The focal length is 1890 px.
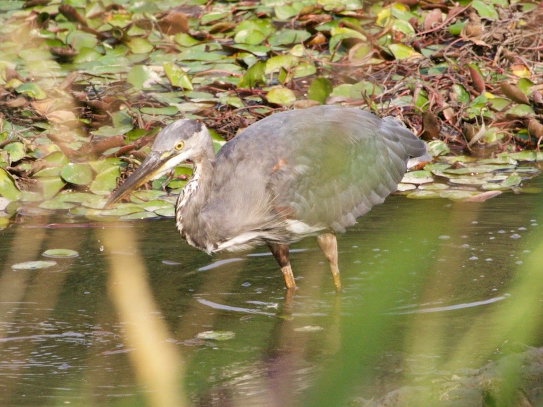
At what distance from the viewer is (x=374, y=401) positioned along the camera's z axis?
6014 mm

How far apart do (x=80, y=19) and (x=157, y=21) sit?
0.70 metres

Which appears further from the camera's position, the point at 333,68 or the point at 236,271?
the point at 333,68

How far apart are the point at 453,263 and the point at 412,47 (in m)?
5.71

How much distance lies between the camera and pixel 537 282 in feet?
7.53

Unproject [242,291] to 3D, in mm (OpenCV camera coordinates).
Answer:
(-148, 457, 9774)

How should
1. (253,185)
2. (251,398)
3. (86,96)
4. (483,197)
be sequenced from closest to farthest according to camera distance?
1. (251,398)
2. (253,185)
3. (483,197)
4. (86,96)

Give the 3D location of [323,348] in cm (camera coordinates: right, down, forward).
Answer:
(20, 56, 732)

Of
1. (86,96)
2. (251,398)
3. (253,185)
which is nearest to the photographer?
(251,398)

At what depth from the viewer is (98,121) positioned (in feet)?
44.3

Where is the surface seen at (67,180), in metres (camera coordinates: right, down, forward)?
(-1.29, -0.15, 11.92)

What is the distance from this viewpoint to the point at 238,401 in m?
7.26

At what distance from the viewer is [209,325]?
8.87 meters

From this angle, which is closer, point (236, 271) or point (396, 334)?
point (396, 334)

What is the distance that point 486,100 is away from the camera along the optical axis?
13.4 m

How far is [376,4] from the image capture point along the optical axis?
16.2 meters

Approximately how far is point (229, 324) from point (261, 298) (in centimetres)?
66

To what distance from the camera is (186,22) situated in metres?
16.0

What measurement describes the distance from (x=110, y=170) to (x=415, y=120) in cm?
253

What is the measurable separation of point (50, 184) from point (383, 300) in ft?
33.2

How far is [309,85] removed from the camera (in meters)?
14.3

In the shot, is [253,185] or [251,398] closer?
[251,398]

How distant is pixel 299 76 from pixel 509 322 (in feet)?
40.6
